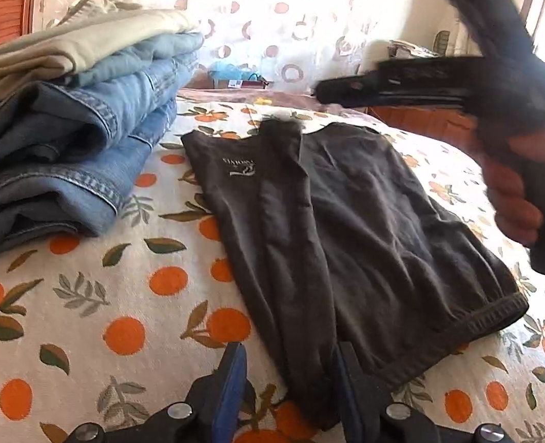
Out of the spot at <228, 267> and the bed at <55, 341>, which is closer in? Answer: The bed at <55, 341>.
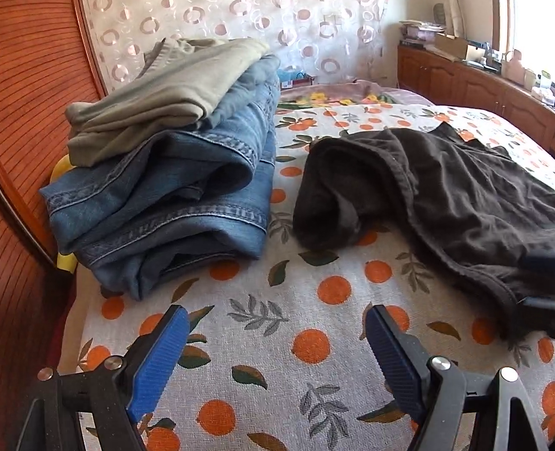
Out of the spot at <307, 338> and the spot at <262, 137>, which is closer in? Answer: The spot at <307, 338>.
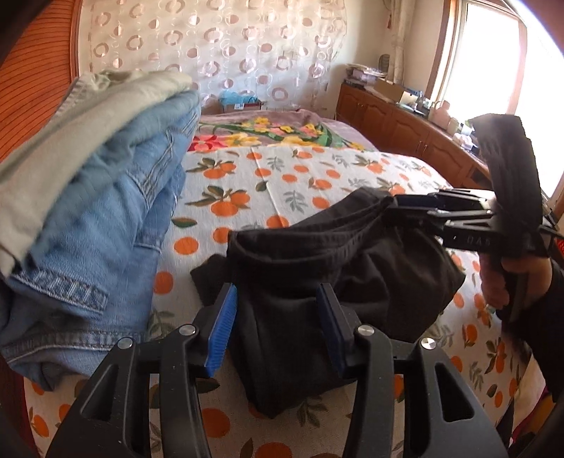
Out of the spot at <422, 200> and the black pants at <292, 267>, which is closer in? Answer: The black pants at <292, 267>.
